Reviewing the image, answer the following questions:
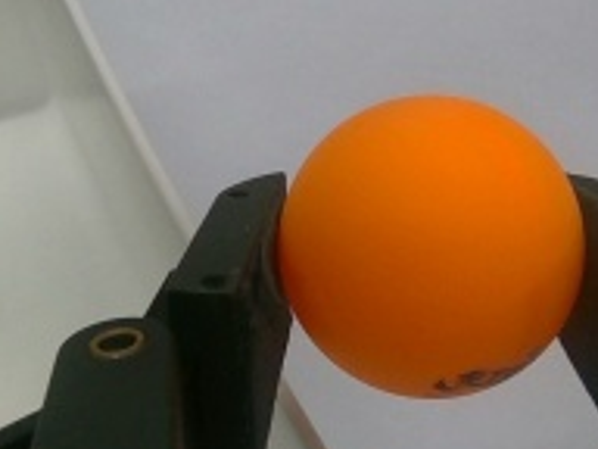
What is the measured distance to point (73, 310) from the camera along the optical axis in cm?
24.0

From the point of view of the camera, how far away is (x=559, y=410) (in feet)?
0.738

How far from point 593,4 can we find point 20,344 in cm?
33.1

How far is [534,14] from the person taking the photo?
0.356 metres

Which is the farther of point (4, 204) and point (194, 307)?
point (4, 204)

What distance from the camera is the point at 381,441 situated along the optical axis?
0.217 meters

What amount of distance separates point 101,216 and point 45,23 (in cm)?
7.2

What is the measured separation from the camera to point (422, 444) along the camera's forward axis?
0.217m

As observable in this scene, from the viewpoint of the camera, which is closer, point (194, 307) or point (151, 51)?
point (194, 307)

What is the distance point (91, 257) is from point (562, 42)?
256 millimetres

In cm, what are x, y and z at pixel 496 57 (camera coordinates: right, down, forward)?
(10.0, -8.4, 33.4)

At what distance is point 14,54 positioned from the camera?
270 millimetres

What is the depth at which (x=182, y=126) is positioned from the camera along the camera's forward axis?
0.297m

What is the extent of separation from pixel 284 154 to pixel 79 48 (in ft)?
0.388

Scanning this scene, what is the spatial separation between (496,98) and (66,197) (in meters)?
0.196

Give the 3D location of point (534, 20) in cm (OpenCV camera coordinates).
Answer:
(12.7, -11.0, 35.4)

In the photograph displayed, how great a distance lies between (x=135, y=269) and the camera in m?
0.250

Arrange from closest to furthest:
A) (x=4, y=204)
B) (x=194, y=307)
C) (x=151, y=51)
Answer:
(x=194, y=307) < (x=4, y=204) < (x=151, y=51)

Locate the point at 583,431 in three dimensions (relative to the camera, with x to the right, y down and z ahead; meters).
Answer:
(0.096, 0.070, 0.221)

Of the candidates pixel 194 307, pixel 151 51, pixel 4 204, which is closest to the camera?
pixel 194 307

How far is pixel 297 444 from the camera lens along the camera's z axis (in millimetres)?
121

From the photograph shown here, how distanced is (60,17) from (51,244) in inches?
3.49
